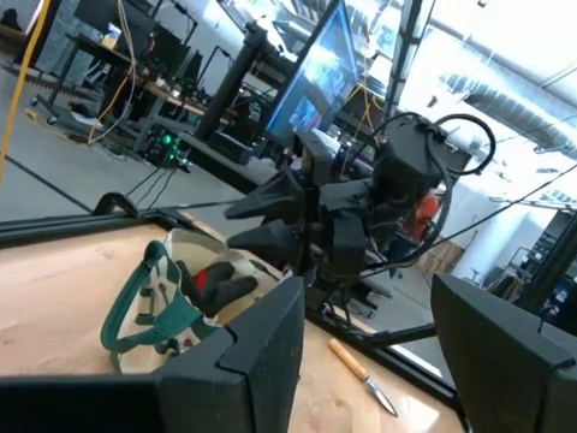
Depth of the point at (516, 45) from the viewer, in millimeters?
3805 mm
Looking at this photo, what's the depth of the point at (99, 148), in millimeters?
4250 mm
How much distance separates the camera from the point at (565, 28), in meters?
3.395 m
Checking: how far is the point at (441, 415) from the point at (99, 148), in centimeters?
434.4 cm
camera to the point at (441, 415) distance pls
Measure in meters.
0.679 m
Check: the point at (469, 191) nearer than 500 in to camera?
yep
